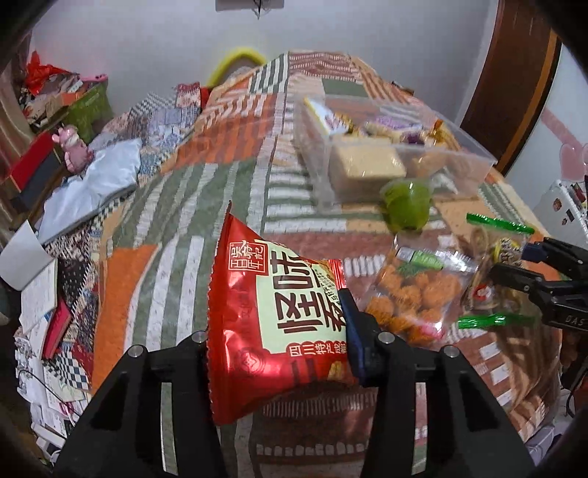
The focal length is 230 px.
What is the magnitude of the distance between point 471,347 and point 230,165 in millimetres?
319

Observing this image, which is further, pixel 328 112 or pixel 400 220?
pixel 328 112

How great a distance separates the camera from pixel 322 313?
0.293 ft

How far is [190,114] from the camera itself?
724mm

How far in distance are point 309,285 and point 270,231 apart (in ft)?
0.380

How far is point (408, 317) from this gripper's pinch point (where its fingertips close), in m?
0.081

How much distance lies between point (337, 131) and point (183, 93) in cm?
84.9

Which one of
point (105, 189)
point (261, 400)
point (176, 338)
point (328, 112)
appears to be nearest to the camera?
point (261, 400)

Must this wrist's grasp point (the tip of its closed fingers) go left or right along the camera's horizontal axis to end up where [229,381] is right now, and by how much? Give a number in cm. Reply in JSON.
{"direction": "left", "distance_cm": 2.1}

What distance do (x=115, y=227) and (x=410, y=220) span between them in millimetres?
349

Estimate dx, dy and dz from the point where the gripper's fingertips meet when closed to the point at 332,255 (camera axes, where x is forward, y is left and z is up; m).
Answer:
(0.060, -0.032, 0.019)

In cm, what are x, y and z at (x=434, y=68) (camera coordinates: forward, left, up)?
(124.8, -120.4, 144.7)

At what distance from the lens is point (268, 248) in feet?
0.333

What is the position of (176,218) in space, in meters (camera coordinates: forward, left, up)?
(0.208, 0.120, 0.019)

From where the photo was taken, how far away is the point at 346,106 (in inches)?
11.52

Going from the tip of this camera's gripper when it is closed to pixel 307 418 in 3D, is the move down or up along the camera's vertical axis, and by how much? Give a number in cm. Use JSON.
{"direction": "down", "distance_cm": 8.5}

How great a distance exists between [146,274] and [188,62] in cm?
154.4

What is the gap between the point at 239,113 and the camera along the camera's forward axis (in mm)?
360

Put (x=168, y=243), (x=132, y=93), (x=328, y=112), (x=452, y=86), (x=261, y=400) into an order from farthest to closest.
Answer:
(x=452, y=86) → (x=132, y=93) → (x=328, y=112) → (x=168, y=243) → (x=261, y=400)

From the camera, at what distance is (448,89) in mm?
1415

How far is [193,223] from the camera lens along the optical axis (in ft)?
0.662

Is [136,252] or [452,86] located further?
[452,86]

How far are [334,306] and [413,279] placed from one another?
0.086 meters

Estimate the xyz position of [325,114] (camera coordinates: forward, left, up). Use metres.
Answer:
(0.231, -0.035, 0.140)

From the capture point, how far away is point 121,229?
21.3 centimetres

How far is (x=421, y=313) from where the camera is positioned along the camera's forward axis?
0.435ft

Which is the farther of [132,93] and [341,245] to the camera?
[132,93]
